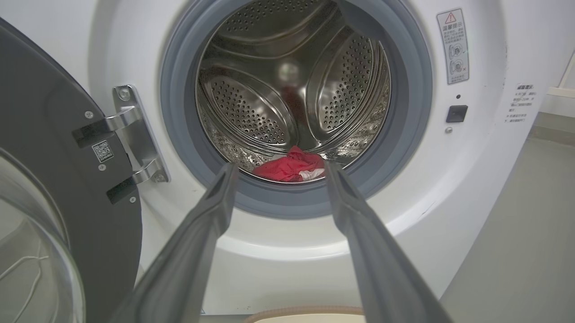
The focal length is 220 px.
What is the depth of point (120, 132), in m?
0.265
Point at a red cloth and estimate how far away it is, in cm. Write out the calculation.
Pixel: (280, 169)
Edges: (282, 157), (296, 181)
Apparent size = √((296 - 282)² + (181 - 157)²) = 28 px
True size ≈ 6.0 cm
Depth = focal length · true size / apparent size = 220 · 6.0 / 28 = 47.1 cm
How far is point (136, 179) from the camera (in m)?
0.284
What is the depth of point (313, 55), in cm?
60.1
